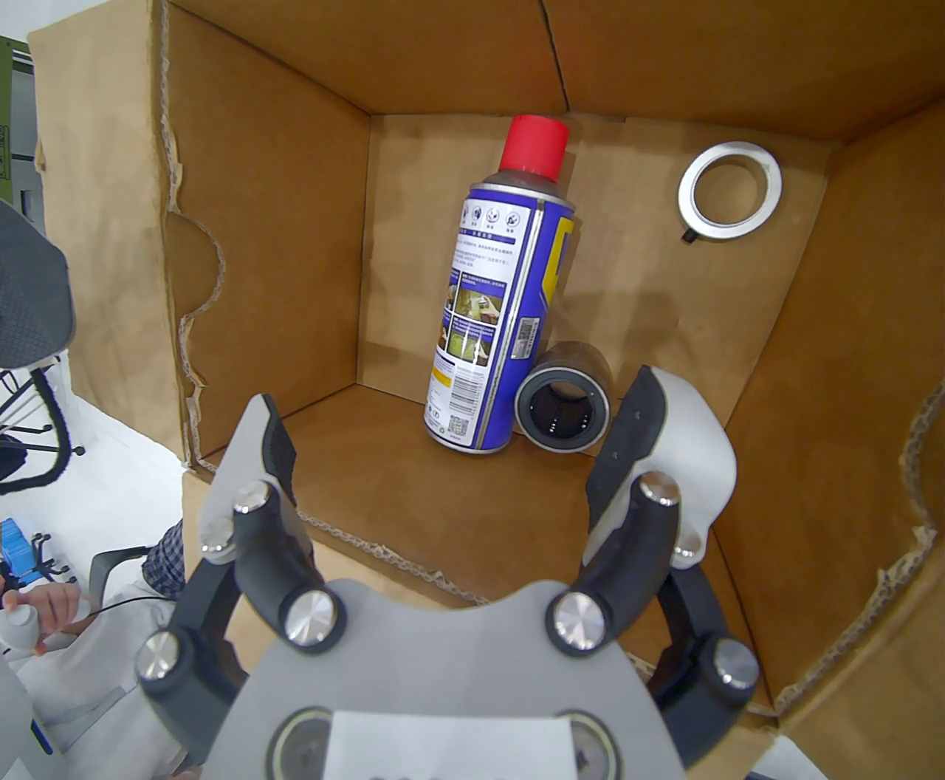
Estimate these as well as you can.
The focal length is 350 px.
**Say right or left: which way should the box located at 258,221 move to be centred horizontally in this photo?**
right

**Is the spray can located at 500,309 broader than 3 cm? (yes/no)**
Yes.

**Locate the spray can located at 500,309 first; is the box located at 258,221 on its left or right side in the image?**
left

